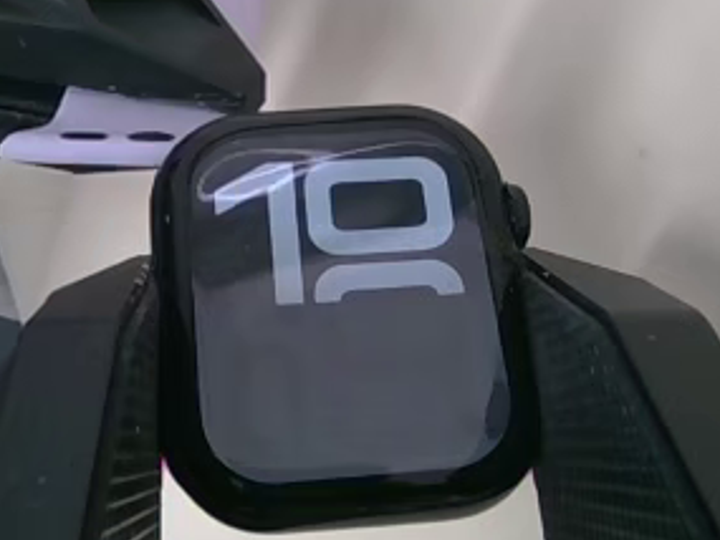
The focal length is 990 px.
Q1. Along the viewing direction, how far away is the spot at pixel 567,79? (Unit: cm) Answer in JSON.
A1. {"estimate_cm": 14.5}

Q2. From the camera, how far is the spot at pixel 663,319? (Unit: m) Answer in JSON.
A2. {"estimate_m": 0.080}

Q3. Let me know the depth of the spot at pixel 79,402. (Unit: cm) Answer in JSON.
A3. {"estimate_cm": 6.8}

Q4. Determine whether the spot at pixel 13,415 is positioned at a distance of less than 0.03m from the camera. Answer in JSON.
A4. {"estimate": false}

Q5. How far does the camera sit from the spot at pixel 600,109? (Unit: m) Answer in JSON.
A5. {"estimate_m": 0.140}

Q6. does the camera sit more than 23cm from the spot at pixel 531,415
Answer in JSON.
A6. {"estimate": false}

